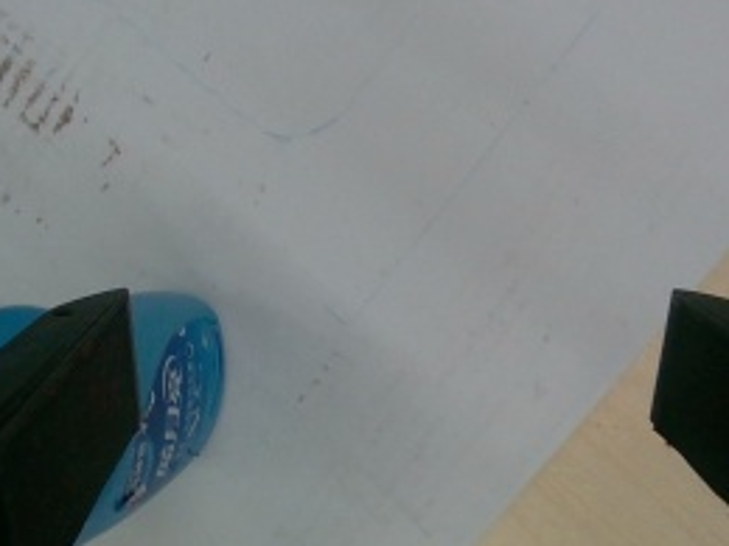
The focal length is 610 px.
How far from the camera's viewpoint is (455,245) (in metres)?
0.316

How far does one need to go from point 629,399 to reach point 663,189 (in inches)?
4.23

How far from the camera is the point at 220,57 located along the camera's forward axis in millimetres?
321

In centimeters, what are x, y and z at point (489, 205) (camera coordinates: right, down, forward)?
(6.3, -3.4, 31.5)

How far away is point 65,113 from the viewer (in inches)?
12.76

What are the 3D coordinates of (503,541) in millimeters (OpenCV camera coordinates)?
(71, 139, 315)

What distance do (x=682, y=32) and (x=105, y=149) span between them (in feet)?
0.999

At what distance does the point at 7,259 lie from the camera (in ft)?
1.065

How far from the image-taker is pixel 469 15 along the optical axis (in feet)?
1.040

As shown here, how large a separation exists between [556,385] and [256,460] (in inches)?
6.30

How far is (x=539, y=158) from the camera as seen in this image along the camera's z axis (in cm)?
31.5

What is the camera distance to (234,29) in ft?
1.053

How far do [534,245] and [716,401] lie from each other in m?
0.233

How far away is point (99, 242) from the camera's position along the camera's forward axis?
323 mm

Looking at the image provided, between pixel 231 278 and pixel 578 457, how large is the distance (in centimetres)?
20.2

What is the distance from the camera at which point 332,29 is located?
0.319 m

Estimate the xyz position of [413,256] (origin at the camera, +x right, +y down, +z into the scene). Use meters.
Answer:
(0.025, -0.009, 0.316)

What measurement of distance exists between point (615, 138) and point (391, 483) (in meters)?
0.210
